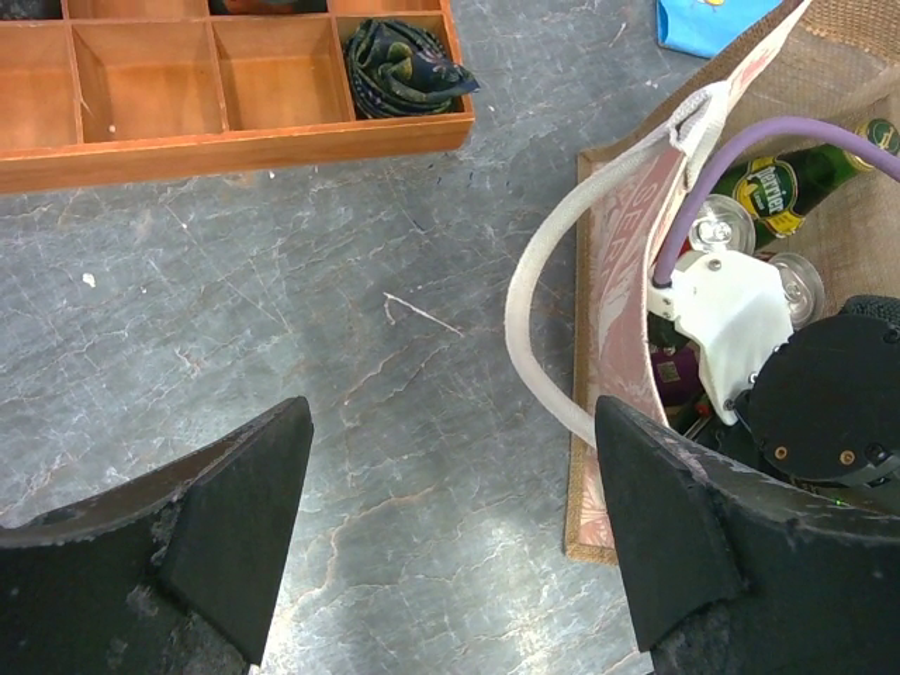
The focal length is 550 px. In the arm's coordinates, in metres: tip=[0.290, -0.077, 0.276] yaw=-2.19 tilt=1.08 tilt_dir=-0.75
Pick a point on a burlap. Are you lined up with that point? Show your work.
Burlap: pixel (836, 71)
Spot straight below the gripper: (371, 428)
Offset right in the image ≈ 0.235 m
Offset up in the image ≈ 0.191 m
Image right, in the arm's axes = (cos(yaw), sin(yaw)) = (cos(-2.19), sin(-2.19)) = (-0.580, -0.814)
Image up, in the arm's axes = (-sin(yaw), cos(yaw)) = (0.814, -0.580)
Move = offset right × image right + offset up × image up = 0.235 × (-0.580, -0.814) + 0.191 × (0.814, -0.580) = (0.019, -0.302) m
New position = tip + move = (0.290, -0.077) + (0.019, -0.302) = (0.309, -0.379) m
Length of the move = √(0.019² + (-0.302)²) = 0.303 m
Lined up (within 0.02 m)? 0.303 ≥ 0.02, so no
